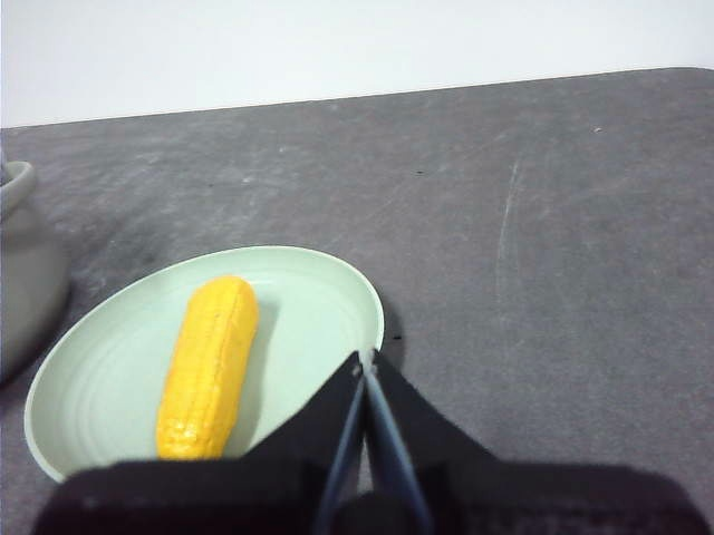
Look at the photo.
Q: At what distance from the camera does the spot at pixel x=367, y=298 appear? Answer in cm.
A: 31.2 centimetres
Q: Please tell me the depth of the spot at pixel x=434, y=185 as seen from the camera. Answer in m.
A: 0.479 metres
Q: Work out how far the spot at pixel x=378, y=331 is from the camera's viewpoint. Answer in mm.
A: 279 millimetres
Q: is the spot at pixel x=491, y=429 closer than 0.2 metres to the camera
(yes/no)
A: no
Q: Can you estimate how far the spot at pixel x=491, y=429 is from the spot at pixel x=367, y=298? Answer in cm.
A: 10.7 centimetres
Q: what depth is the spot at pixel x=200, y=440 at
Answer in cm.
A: 22.8 centimetres
